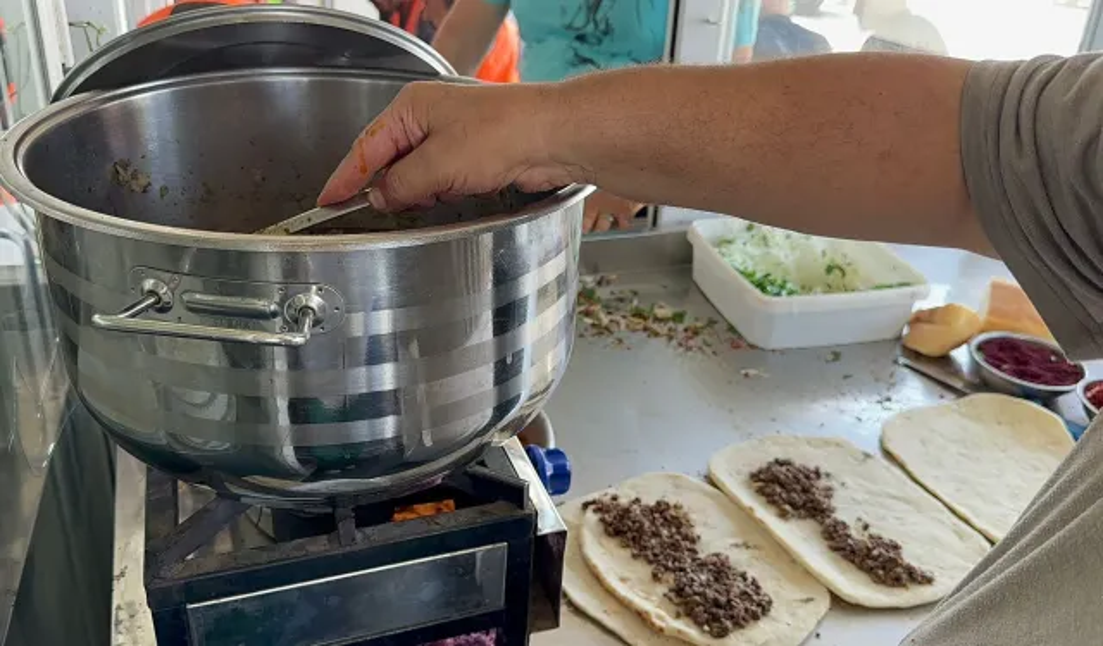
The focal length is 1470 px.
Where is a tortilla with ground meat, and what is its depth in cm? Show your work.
Location: (857, 509)
Edges: (719, 453), (967, 571)
Span in pixels = sqrt((967 - 719)^2 + (571 - 453)^2) = 275 px
True span: about 24.2 cm
Depth = focal length * true span / span in pixels = 1470 * 24.2 / 275 = 129.4 cm
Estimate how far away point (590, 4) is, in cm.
156.3
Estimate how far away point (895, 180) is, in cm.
77.2
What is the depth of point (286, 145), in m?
1.006
